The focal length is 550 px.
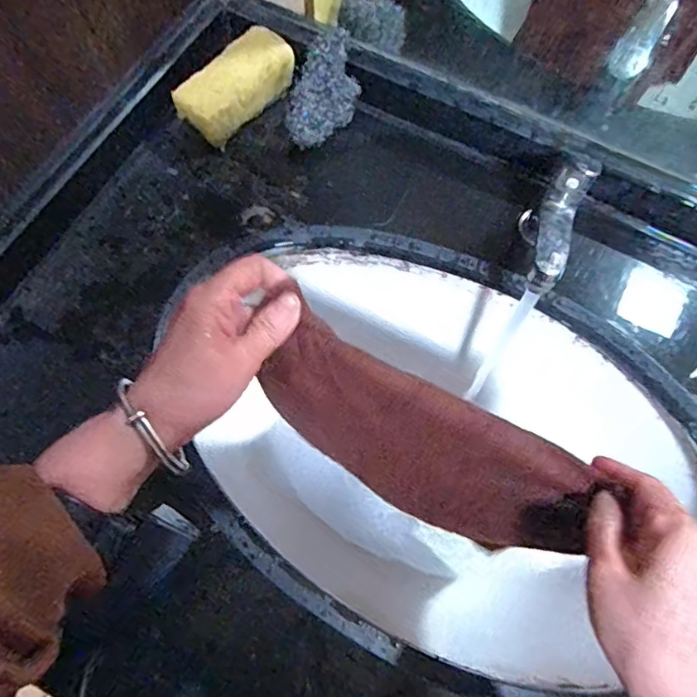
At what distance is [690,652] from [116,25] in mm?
581

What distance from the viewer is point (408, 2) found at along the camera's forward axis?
607 mm

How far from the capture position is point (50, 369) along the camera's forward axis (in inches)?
19.37

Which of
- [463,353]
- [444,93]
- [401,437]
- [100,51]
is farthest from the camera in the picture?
[463,353]

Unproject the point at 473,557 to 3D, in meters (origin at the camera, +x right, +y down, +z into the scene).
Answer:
(0.127, 0.212, 0.554)

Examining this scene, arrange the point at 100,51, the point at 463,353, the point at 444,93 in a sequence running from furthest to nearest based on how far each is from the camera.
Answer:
the point at 463,353 → the point at 444,93 → the point at 100,51

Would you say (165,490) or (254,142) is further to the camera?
(254,142)

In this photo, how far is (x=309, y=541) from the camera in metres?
0.532

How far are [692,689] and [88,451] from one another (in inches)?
11.87

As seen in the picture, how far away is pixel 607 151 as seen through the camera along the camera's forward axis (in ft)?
1.570

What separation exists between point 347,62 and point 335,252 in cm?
17.5

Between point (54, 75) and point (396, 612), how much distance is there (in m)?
0.534

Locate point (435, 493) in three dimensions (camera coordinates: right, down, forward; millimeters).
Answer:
(61, 102, 385)

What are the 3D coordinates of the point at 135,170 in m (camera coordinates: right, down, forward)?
(-0.203, -0.169, 0.520)

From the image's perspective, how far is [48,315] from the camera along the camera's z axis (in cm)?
48.9

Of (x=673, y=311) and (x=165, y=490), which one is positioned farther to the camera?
(x=673, y=311)

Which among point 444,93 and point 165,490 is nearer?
point 165,490

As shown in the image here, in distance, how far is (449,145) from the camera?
51.9 centimetres

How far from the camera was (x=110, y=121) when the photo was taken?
1.605 ft

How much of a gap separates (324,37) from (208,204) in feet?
0.613

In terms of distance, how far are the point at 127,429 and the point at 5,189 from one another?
0.282 meters

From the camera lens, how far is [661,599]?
0.262m

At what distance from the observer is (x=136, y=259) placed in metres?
0.513
